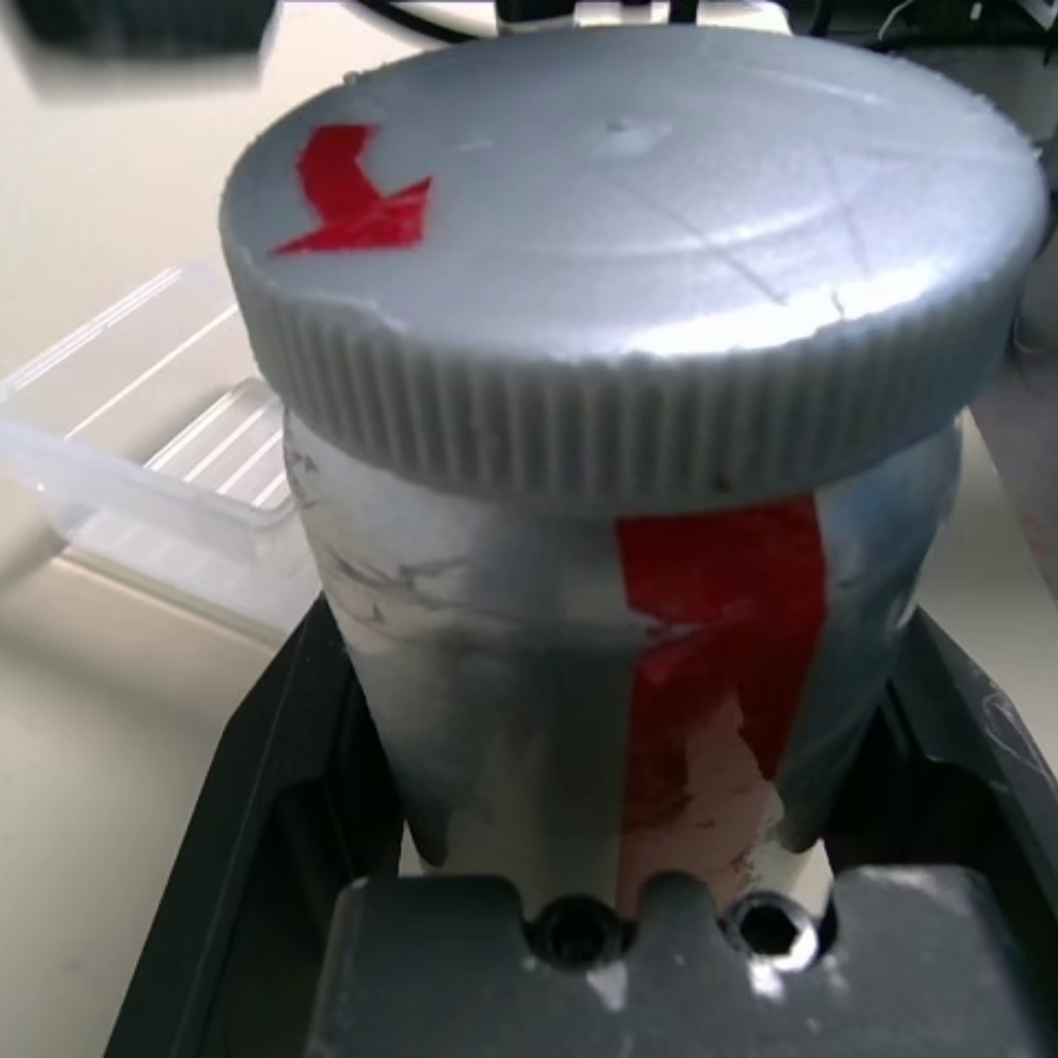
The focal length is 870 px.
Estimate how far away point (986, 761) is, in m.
0.08
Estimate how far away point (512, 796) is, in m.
0.08
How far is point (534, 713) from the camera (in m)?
0.07
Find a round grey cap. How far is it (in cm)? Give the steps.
Position in the image: (651, 265)
Endpoints: (234, 284), (1031, 255)
Size in pixels = sqrt((1031 - 234)^2 + (284 - 255)^2) = 798 px
True size: about 5.0 cm
Distance = focal length * true size / size in pixels = 870 * 5.0 / 798 = 5.5 cm
